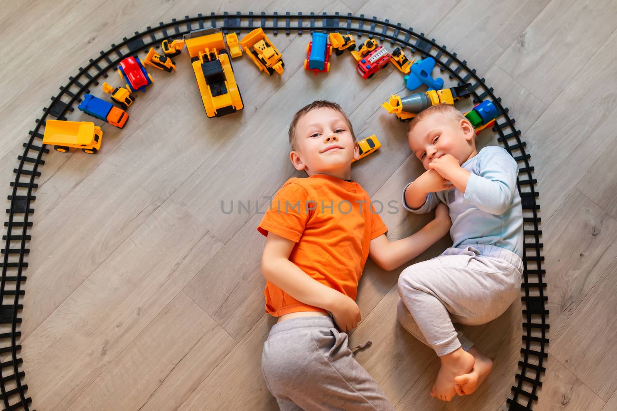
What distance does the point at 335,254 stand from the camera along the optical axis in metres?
1.21

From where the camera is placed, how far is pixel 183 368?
129 centimetres

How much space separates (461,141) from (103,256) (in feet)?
4.00

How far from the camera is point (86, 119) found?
1.42m

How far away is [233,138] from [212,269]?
457 mm

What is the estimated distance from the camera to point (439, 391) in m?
1.23

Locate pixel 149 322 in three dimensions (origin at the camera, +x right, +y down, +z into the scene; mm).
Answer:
(-515, 380, 1308)

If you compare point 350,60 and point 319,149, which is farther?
point 350,60

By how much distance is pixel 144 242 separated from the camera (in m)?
1.36

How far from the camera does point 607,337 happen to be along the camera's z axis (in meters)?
1.32

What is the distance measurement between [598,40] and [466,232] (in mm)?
908

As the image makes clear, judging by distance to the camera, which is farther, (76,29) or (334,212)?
(76,29)

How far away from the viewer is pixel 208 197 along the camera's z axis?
4.55ft

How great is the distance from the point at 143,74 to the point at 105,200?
46 centimetres

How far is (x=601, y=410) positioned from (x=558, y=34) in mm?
1290

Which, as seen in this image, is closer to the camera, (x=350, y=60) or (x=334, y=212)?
(x=334, y=212)

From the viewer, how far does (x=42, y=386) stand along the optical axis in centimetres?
126

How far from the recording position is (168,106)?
1434mm

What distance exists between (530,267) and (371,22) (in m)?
1.02

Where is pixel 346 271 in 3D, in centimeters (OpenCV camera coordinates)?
(11, 20, 122)

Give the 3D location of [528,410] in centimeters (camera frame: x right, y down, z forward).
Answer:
(69, 64, 127)
